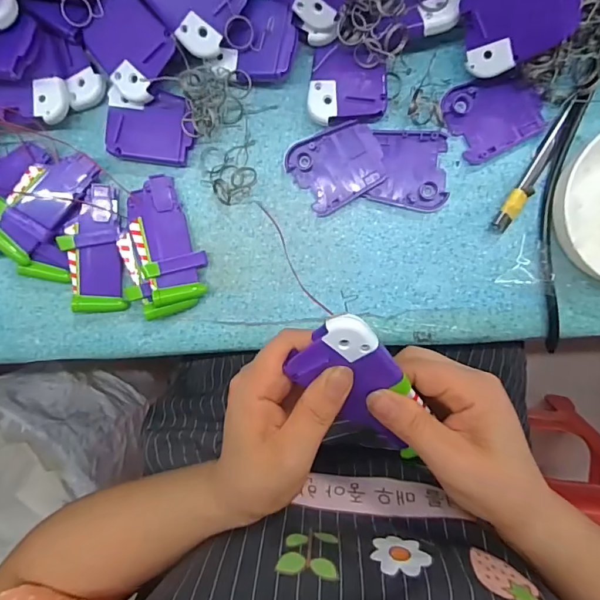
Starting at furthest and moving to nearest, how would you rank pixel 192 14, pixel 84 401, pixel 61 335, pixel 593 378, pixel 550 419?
pixel 593 378 → pixel 550 419 → pixel 84 401 → pixel 61 335 → pixel 192 14

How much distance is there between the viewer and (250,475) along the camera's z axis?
24.5 cm

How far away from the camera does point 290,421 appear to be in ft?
0.81

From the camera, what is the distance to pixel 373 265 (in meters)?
0.32

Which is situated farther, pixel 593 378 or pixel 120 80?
pixel 593 378

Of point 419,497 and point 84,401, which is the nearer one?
point 419,497

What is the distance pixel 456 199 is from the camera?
1.021ft

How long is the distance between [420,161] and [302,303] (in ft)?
0.42

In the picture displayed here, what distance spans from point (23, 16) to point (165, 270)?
0.603ft

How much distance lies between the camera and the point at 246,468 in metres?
0.25

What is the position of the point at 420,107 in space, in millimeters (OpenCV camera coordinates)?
(83, -132, 306)

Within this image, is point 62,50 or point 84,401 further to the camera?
point 84,401

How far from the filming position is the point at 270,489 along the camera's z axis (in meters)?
0.24

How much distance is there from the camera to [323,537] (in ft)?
0.92

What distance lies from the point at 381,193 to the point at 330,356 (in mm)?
136

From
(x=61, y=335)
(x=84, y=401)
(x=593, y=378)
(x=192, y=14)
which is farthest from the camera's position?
(x=593, y=378)

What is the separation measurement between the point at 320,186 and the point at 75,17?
196mm

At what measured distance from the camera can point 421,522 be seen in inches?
11.91

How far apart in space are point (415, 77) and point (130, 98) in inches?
7.71

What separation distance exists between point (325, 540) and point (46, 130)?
334 millimetres

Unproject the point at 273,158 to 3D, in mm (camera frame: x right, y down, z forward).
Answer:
(-19, -101, 320)

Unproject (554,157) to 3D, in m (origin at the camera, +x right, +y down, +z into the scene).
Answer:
(0.172, -0.096, 0.300)

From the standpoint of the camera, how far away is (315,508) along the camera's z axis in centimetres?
31.3
